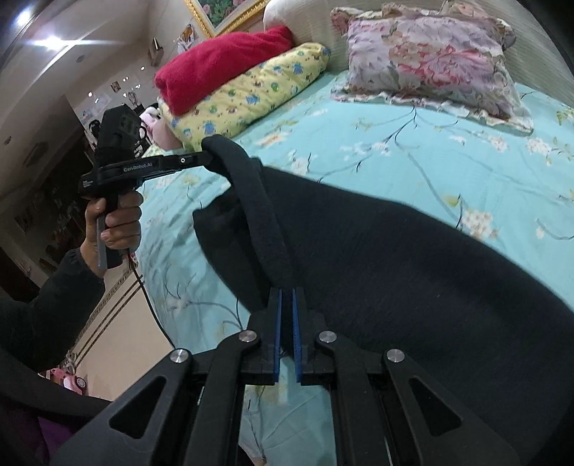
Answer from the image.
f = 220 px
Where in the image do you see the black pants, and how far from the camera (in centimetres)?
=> column 395, row 258, 15.5cm
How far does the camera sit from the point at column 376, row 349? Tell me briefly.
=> 12.4cm.
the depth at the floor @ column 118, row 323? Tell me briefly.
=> About 152.6cm from the camera.
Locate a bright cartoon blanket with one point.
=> There isn't a bright cartoon blanket in this view.
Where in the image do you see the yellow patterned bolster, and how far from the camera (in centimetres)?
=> column 251, row 93, 48.8cm
